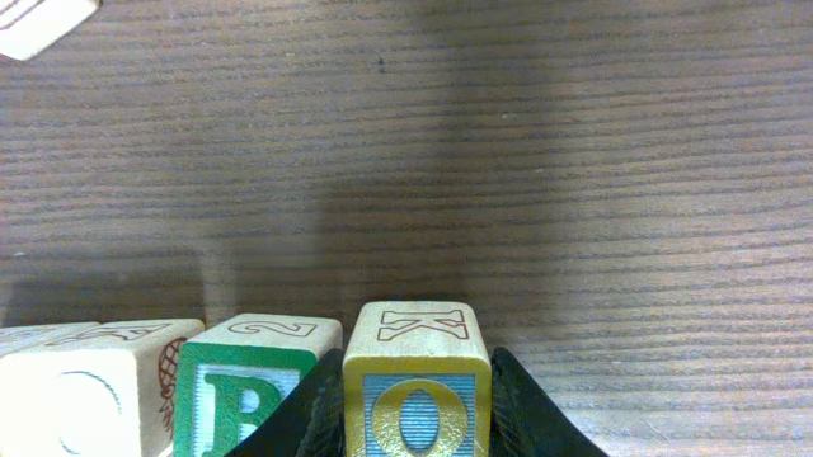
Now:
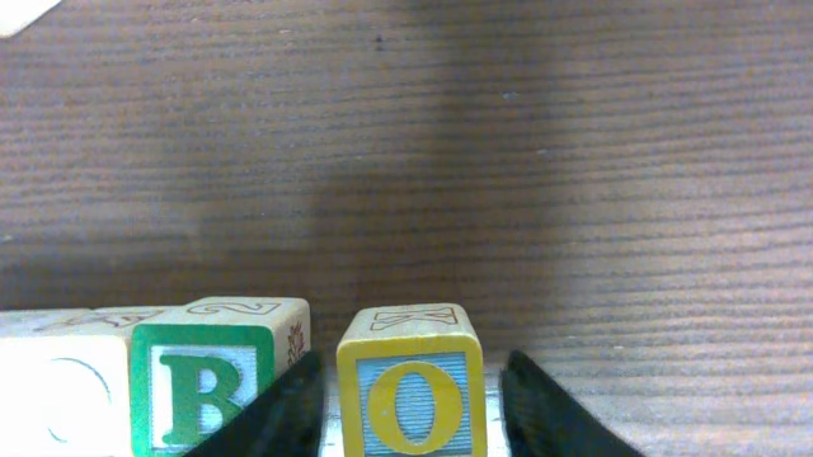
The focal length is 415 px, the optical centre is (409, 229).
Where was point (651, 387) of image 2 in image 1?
[649, 402]
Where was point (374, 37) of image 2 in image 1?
[376, 60]
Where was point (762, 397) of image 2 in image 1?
[760, 412]
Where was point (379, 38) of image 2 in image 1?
[381, 61]
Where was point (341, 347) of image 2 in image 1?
[347, 360]
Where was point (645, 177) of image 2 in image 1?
[641, 195]
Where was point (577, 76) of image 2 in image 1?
[573, 97]
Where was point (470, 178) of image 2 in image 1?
[470, 196]
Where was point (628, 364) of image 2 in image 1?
[626, 379]
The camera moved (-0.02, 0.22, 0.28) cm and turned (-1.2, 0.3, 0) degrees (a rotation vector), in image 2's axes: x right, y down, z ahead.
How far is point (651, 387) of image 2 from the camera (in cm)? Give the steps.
Same point in image 1: (649, 402)
Lens distortion: small
With the camera's turn undone = (649, 402) rotated by (1.2, -0.3, 0) degrees = (644, 391)
Disparity in x = 644 - 651 = -7 px, too small to triangulate
Estimated depth: about 11.4 cm
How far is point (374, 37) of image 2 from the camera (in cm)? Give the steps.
Same point in image 1: (376, 60)
Lens distortion: small
With the camera's turn undone = (376, 60) rotated by (1.2, -0.3, 0) degrees = (374, 50)
Disparity in y = 50 - 37 = 13 px
Pixels from centre = 50 - 229 = -179 px
Depth = (focal length * move down - pixels from centre * move ahead) / disparity = (415 * 0.22 - (-179) * 0.28) / 13 = (91.3 - (-50.12)) / 13 = 141.42 / 13 = 10.9 cm
